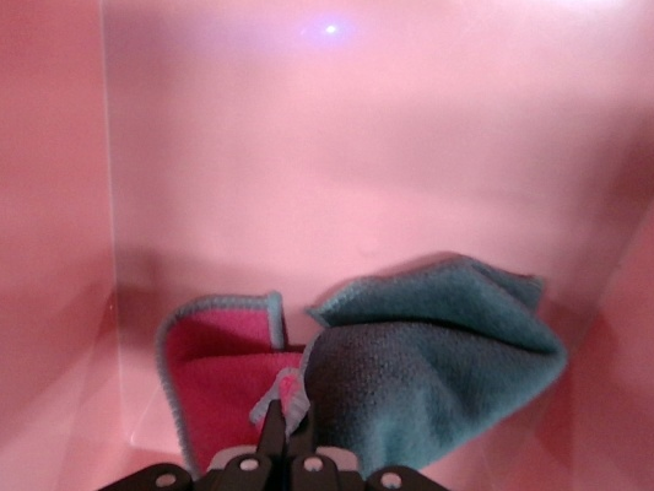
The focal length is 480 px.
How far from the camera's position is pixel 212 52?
168 millimetres

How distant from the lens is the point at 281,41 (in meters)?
0.166

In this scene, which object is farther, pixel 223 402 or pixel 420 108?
pixel 223 402

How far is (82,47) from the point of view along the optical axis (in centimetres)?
15.8

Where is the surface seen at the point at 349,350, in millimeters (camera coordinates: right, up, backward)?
(9, -41, -183)

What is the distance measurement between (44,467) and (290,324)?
0.113 metres

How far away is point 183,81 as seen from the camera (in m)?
0.172

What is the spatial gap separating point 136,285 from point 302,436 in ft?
0.383

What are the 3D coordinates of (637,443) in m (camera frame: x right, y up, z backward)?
(0.120, -0.077, -0.180)

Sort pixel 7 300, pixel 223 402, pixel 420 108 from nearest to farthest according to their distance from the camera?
pixel 7 300 → pixel 420 108 → pixel 223 402

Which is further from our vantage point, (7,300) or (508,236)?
(508,236)

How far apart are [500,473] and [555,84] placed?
0.680ft

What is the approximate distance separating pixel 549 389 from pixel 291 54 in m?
0.196

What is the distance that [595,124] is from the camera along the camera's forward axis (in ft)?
0.576

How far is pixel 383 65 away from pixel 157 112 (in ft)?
0.277

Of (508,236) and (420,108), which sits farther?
(508,236)

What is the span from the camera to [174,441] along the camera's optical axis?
25.8cm

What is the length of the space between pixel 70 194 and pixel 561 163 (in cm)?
18.2

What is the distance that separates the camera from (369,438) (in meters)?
0.159

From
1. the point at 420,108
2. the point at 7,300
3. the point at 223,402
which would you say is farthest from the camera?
the point at 223,402

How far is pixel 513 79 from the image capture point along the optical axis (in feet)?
0.556

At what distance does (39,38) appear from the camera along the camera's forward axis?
0.138 metres

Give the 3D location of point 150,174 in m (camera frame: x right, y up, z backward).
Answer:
(-0.070, 0.028, -0.189)
